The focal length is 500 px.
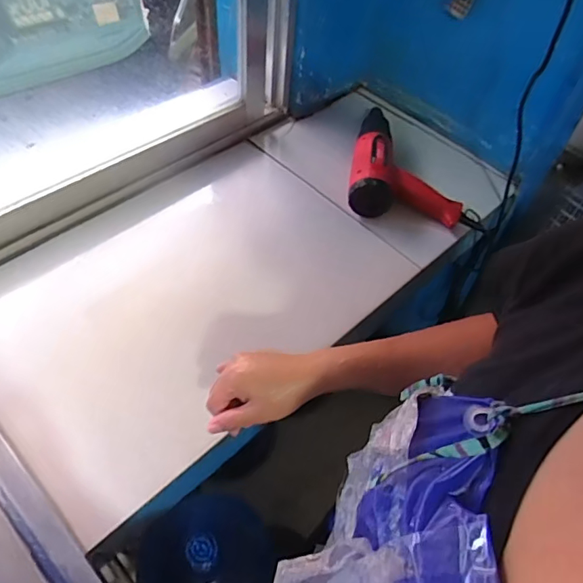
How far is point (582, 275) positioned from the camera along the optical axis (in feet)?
0.921

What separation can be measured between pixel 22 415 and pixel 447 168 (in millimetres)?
809

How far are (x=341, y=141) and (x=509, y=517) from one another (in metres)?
0.798

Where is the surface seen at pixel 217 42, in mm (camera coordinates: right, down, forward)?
(-155, -522, 1055)

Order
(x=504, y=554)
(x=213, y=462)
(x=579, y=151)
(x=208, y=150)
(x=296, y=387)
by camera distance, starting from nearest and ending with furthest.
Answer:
(x=504, y=554) → (x=296, y=387) → (x=213, y=462) → (x=579, y=151) → (x=208, y=150)

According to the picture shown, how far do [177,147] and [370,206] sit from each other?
1.100 ft

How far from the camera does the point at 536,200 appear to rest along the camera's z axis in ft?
2.942

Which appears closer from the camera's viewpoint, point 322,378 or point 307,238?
point 322,378

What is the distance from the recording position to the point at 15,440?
574mm

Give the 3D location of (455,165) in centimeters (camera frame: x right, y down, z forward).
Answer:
(31.3, -24.1, 95.5)

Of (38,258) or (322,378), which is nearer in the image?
(322,378)

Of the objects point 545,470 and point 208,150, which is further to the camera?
point 208,150

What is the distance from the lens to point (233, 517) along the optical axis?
0.934 metres

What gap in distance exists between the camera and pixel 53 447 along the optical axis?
1.922 feet

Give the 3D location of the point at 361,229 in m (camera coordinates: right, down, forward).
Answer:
(0.116, -0.102, 0.830)

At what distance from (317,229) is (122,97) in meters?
0.351

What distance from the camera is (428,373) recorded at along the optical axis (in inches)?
19.26

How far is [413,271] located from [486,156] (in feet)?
1.078

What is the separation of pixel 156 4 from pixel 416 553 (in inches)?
27.58

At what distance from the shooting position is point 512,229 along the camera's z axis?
3.099 ft

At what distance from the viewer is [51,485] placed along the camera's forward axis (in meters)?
0.552

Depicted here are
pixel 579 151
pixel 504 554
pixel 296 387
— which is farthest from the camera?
pixel 579 151

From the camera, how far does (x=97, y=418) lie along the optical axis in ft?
2.064
